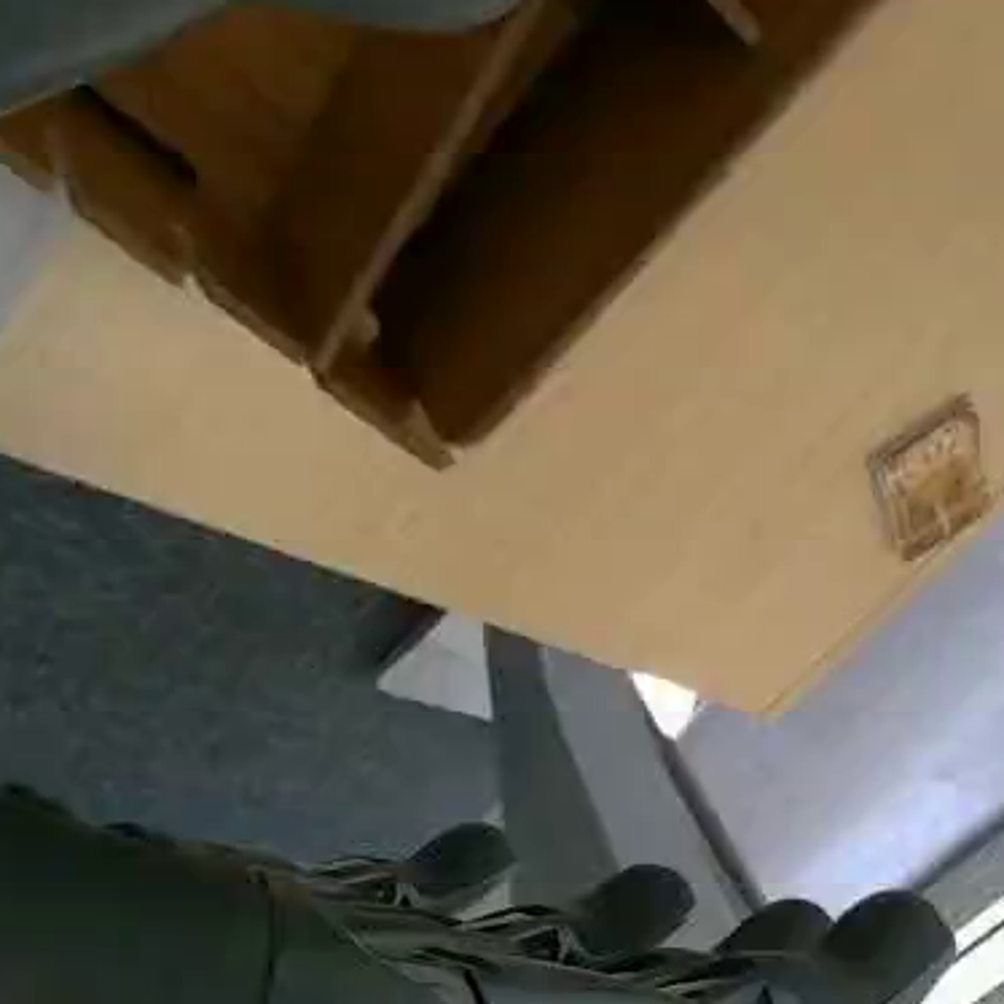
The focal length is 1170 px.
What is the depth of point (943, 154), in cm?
41.0
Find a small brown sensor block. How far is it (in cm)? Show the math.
Pixel: (930, 479)
Edges: (882, 513), (982, 450)
Span in pixels = √((982 − 882)² + (513 − 450)²) = 118 px
Actual span ≈ 5.7 cm
Depth = focal length × actual span / span in pixels = 1170 × 5.7 / 118 = 56.5 cm
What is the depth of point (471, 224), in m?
0.257
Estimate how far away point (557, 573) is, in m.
0.488
